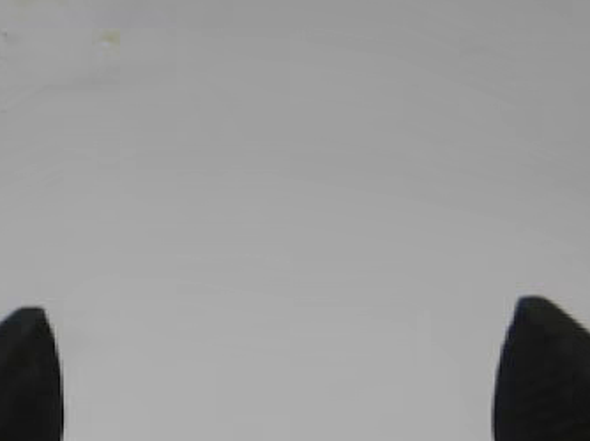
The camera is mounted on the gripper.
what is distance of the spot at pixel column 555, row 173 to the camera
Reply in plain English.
Roughly 383 mm from the viewpoint.

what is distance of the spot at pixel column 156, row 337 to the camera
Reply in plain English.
Roughly 332 mm from the viewpoint.

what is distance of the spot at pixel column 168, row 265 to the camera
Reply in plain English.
Roughly 352 mm from the viewpoint.

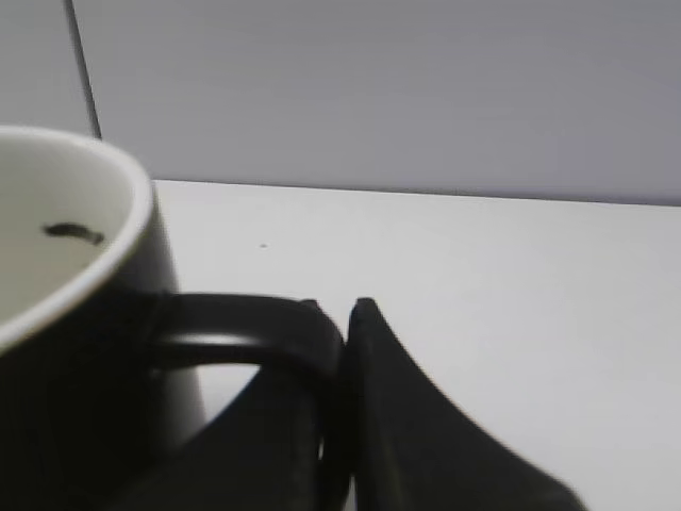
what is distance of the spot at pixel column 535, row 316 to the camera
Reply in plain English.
Roughly 184 mm from the viewpoint.

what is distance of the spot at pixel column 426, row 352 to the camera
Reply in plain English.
Roughly 169 mm from the viewpoint.

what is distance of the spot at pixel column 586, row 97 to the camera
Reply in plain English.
Roughly 241 mm from the viewpoint.

